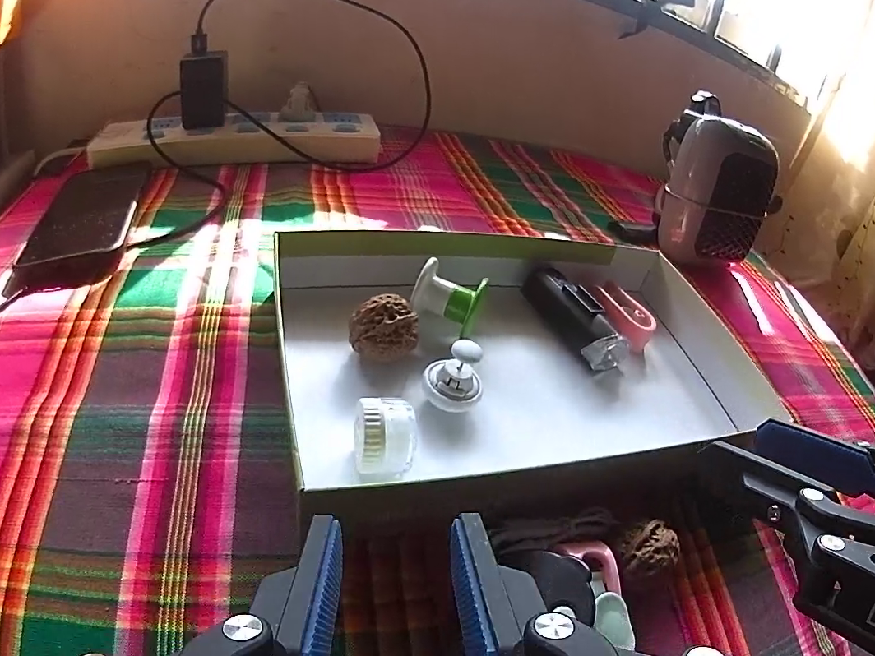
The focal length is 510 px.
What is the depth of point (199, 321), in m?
0.233
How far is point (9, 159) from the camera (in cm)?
37.4
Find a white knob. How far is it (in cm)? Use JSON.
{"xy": [454, 377], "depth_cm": 20.2}
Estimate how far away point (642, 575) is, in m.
0.153
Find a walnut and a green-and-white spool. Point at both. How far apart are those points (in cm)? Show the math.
Walnut: at (384, 328), depth ≈ 21.1 cm
Green-and-white spool: at (450, 295), depth ≈ 23.2 cm
Difference in the image plane ≈ 3.5 cm
Depth difference = 23.2 - 21.1 = 2.1 cm
Total distance = √(difference in the image plane² + depth difference²) = √(3.5² + 2.1²) = 4.1 cm
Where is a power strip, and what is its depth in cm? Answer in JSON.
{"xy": [238, 139], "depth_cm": 36.1}
